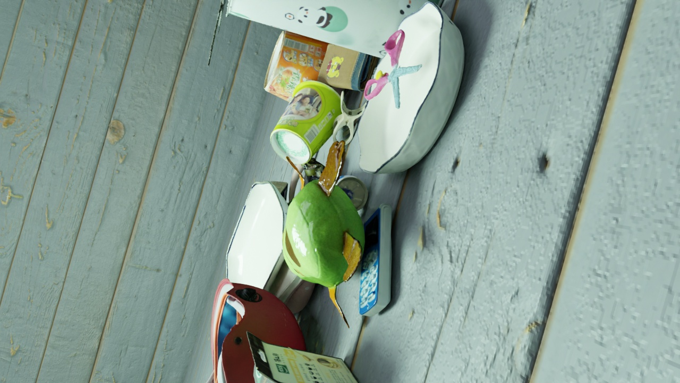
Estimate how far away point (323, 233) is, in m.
0.546
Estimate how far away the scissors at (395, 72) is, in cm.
55.3
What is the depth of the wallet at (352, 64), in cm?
84.5
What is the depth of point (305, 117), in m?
0.810
